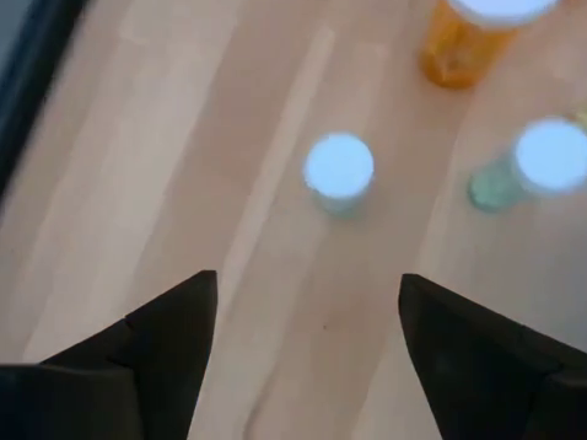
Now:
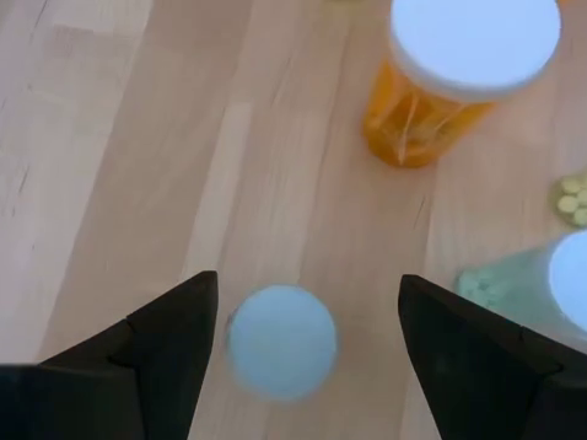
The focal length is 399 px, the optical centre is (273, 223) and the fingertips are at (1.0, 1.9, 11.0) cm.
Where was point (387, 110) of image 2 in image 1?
[438, 37]
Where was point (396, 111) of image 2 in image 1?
[443, 38]
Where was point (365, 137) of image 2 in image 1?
[419, 61]
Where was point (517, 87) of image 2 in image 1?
[534, 17]
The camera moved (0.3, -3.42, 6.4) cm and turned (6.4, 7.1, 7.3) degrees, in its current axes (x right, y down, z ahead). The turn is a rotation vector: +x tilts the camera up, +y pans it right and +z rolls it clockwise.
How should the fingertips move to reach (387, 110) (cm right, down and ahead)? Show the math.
Match in image 1: (438, 37)
Lens distortion: small
Without the rotation = (438, 37) rotated by (-6.4, -7.1, -7.3) degrees = (357, 80)
Parallax in x = 357 - 387 = -30 px
Pixels from centre = 357 - 273 = 84 px
Depth = (focal length * move right - pixels from centre * move ahead) / parallax = (399 * 0.3 - 84 * 6.4) / (-30) = (119.7 - 537.6) / (-30) = -417.9 / (-30) = 13.9 cm
Right of the camera = (x - centre x) * depth / focal length = (387 - 273) * 13.9 / 399 = 4.0 cm
Down from the camera = (y - centre y) * depth / focal length = (110 - 223) * 13.9 / 399 = -3.9 cm
Offset = (right, down, depth) - fingertips = (4.0, -3.9, 13.9) - (1.0, 1.9, 11.0) = (3.0, -5.8, 2.9) cm
Between the fingers? no
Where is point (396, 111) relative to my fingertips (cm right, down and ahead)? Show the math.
Match in image 1: (443, 38)
Lens distortion: small
Without the rotation = (443, 38) rotated by (-6.4, -7.1, -7.3) degrees = (361, 80)
Parallax in x = 361 - 396 = -35 px
Pixels from centre = 361 - 273 = 88 px
Depth = (focal length * move right - pixels from centre * move ahead) / parallax = (399 * 0.3 - 88 * 6.4) / (-35) = (119.7 - 563.2) / (-35) = -443.5 / (-35) = 12.7 cm
Right of the camera = (x - centre x) * depth / focal length = (396 - 273) * 12.7 / 399 = 3.9 cm
Down from the camera = (y - centre y) * depth / focal length = (111 - 223) * 12.7 / 399 = -3.6 cm
Offset = (right, down, depth) - fingertips = (3.9, -3.6, 12.7) - (1.0, 1.9, 11.0) = (2.9, -5.5, 1.7) cm
Between the fingers? no
